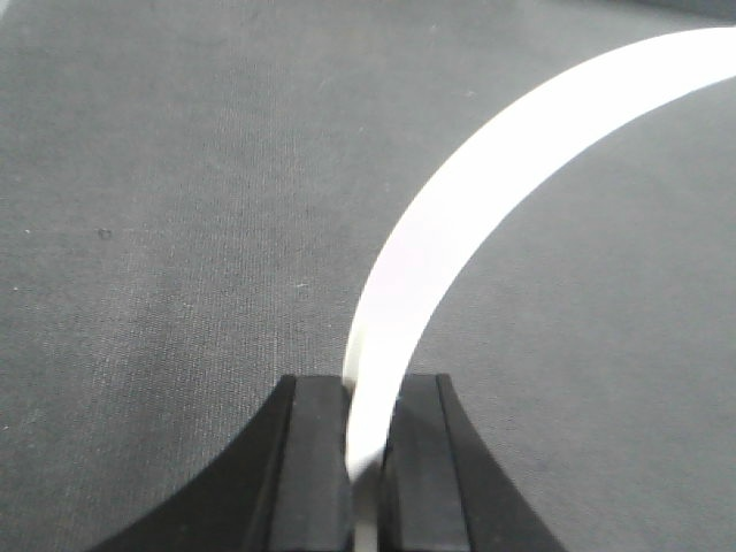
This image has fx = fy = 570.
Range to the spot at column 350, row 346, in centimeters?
10.0 cm
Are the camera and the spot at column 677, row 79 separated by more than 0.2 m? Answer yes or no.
no
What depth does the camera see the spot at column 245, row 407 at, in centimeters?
31.2 cm
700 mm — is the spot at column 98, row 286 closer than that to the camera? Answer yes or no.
yes
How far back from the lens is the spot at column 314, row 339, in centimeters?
34.9 cm
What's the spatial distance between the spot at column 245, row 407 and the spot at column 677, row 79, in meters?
0.275 m
